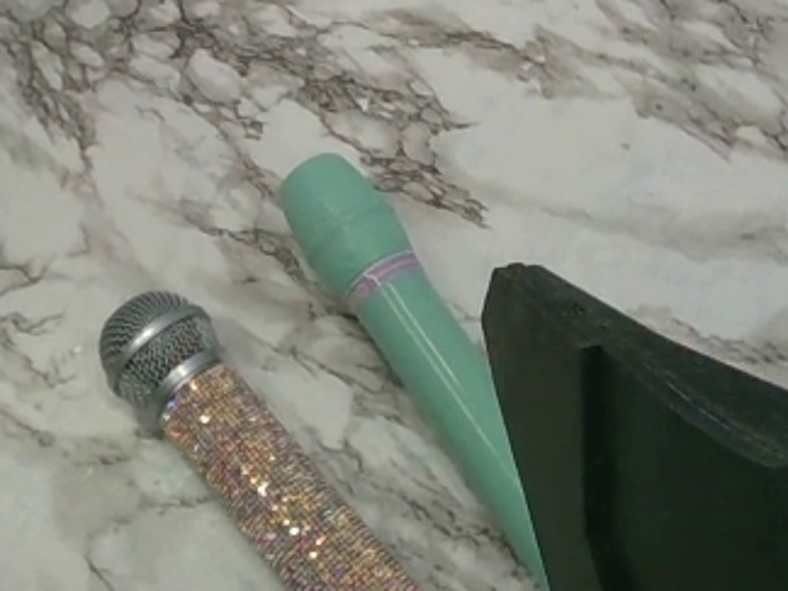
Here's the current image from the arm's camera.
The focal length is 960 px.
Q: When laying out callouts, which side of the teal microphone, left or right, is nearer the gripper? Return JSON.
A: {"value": "left"}
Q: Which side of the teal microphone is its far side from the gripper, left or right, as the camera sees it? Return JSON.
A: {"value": "right"}
